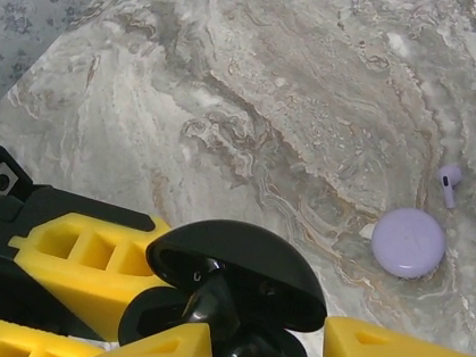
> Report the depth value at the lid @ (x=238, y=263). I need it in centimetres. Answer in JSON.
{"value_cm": 10}
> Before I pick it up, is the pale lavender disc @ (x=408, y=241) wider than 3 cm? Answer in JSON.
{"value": true}
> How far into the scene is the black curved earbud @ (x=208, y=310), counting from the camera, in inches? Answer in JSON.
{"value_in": 4}
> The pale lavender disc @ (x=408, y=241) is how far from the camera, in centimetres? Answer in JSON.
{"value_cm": 31}
